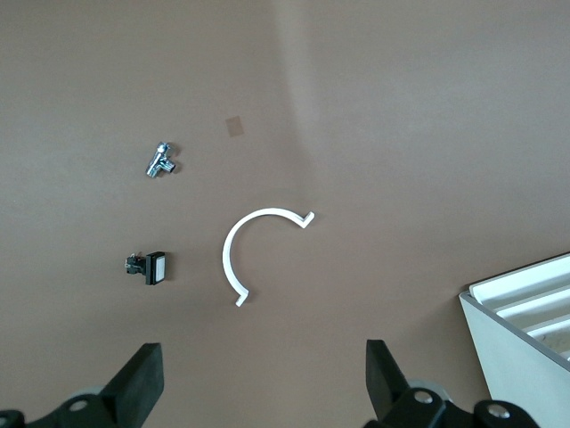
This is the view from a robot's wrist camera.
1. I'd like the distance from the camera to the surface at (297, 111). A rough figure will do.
I'd say 22 inches.
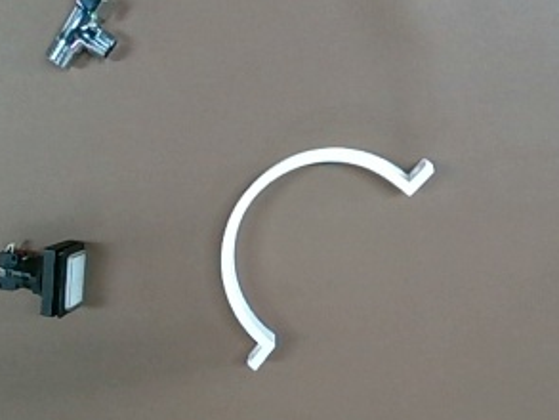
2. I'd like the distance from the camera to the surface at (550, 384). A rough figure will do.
I'd say 22 inches.
